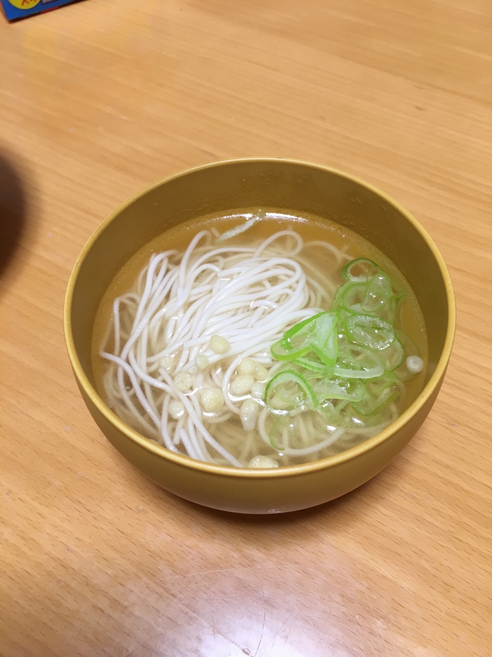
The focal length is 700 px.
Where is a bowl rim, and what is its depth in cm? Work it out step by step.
Pixel: (236, 469)
Opposite edges: (65, 343), (451, 341)
Size in pixels = √((451 - 65)² + (343 - 341)²) = 386 px
Physical size ≈ 10.4 cm
Distance = focal length × physical size / size in pixels = 700 × 10.4 / 386 = 18.9 cm
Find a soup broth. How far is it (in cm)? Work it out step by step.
Pixel: (250, 342)
Opposite edges: (92, 339), (425, 339)
Size in pixels = 425 - 92 = 333 px
Physical size ≈ 11.5 cm
Distance = focal length × physical size / size in pixels = 700 × 11.5 / 333 = 24.2 cm
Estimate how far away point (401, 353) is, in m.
0.232
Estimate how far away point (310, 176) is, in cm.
25.2
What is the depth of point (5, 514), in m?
0.230
